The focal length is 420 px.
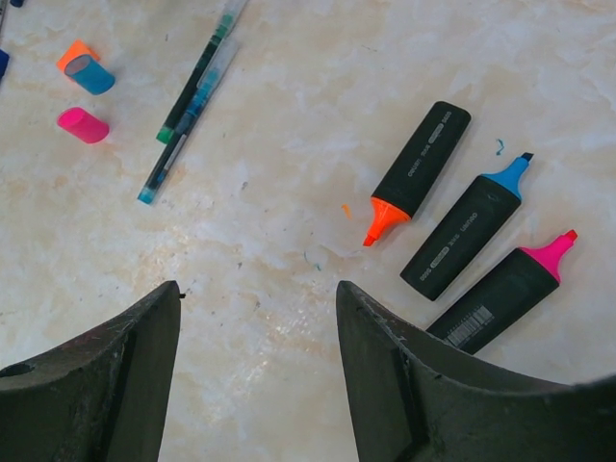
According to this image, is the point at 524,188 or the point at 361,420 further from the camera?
the point at 524,188

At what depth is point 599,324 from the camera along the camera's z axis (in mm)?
228

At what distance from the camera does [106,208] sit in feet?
1.035

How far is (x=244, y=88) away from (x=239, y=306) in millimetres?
162

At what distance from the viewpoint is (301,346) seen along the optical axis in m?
0.259

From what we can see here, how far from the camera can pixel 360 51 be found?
0.970 feet

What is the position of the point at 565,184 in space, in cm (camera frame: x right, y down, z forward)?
(14.5, -2.6, 24.7)

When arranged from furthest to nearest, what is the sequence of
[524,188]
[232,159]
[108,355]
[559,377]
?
[232,159] > [524,188] > [559,377] > [108,355]

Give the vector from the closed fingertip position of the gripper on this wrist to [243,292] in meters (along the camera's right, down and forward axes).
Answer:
(-0.026, 0.019, 0.127)

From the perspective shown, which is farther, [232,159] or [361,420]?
[232,159]

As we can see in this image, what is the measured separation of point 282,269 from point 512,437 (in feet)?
0.734

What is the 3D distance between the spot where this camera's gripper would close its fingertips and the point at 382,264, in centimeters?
12.8

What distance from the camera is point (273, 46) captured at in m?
0.313

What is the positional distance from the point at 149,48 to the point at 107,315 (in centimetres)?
22.3

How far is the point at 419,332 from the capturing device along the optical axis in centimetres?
10.0

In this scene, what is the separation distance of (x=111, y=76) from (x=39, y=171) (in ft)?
0.339

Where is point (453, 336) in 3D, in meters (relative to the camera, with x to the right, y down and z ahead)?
(0.077, 0.056, 0.230)

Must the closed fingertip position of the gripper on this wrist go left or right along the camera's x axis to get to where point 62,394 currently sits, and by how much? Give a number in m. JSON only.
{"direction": "left", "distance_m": 0.018}

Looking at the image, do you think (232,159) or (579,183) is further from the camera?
(232,159)

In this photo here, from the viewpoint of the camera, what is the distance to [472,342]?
0.748 feet

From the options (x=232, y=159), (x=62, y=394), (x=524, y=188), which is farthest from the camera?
(x=232, y=159)

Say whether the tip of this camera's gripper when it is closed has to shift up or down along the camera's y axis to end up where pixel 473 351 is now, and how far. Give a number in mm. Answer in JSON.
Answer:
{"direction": "down", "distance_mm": 43}

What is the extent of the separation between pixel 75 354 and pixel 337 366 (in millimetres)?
193

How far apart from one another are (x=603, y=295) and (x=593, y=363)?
0.035 meters

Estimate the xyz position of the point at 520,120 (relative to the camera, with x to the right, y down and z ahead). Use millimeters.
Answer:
(126, -66, 261)

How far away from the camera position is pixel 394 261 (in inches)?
10.17

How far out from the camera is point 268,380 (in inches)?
10.17
